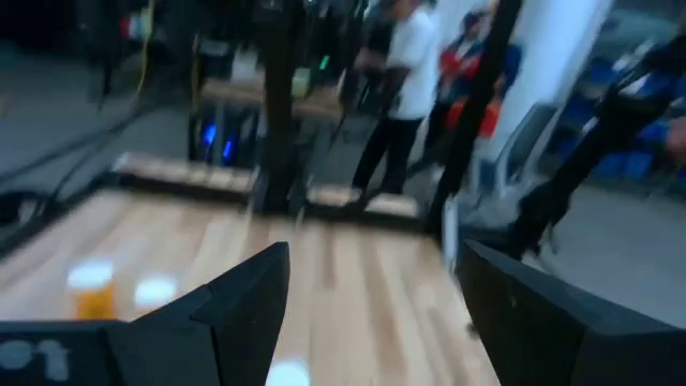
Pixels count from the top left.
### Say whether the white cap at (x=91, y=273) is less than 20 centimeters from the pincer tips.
No

